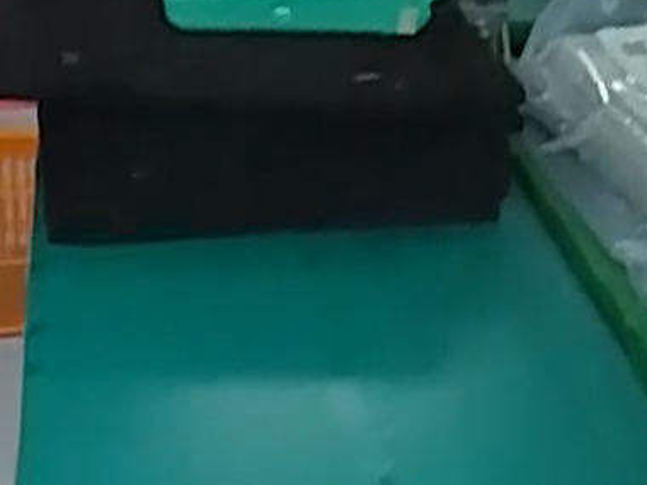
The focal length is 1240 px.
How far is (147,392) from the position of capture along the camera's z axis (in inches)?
22.51

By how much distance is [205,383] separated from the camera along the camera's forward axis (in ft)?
1.919

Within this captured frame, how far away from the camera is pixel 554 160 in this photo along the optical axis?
714mm

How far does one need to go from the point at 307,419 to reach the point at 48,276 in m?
0.144

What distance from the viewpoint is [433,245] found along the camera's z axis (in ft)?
2.203

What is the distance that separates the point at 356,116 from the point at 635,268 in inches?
6.52

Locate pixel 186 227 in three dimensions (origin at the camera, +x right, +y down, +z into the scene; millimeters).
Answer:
(-76, -8, 695)

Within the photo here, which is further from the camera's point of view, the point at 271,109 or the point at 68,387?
the point at 271,109

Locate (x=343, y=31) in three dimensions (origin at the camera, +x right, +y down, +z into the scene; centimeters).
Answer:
(1.2, -13.0, 76.9)

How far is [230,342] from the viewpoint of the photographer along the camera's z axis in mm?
595

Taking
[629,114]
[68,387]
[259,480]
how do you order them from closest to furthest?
[68,387] < [259,480] < [629,114]

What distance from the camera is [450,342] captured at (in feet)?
2.051

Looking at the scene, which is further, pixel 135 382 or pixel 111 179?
pixel 111 179

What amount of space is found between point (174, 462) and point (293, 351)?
7.8 centimetres

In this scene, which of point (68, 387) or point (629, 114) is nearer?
point (68, 387)

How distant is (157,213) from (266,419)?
140 millimetres

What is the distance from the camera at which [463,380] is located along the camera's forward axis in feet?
2.052

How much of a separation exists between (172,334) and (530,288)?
0.184 metres

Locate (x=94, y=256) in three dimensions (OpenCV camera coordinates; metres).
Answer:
(-0.123, 0.007, 0.672)

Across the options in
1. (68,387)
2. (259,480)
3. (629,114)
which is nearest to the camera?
(68,387)

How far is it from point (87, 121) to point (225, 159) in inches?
2.92

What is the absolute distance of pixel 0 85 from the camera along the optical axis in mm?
613

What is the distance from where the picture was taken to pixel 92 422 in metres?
0.562
